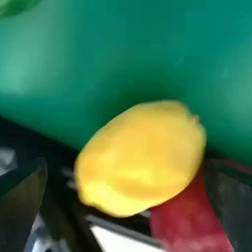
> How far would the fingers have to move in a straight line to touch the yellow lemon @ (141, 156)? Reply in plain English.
13 millimetres from the fingertips.
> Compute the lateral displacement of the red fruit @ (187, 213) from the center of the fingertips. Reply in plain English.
Roughly 37 millimetres right.
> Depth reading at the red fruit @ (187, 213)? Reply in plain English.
I'd say 116 millimetres.
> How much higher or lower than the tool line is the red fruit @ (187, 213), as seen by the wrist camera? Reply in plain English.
26 millimetres down.
